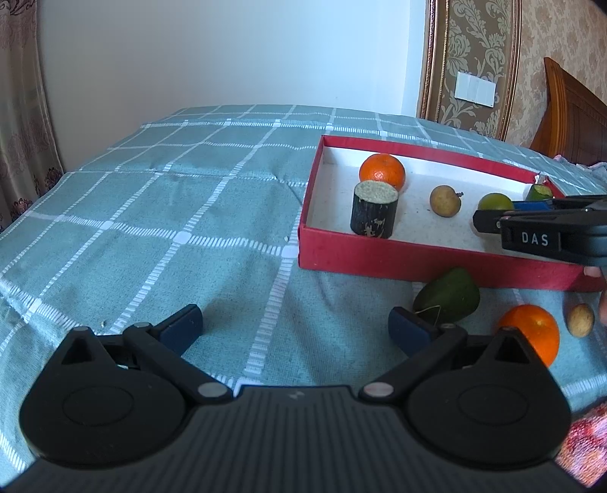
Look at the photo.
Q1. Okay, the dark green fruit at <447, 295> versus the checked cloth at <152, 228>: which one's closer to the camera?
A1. The dark green fruit.

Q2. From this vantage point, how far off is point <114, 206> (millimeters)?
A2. 251mm.

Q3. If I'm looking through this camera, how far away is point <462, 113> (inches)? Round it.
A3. 29in.

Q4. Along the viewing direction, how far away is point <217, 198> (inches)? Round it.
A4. 10in.

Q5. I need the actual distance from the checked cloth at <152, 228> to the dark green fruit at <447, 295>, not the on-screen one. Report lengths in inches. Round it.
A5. 9in.

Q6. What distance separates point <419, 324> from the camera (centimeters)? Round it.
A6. 11cm.

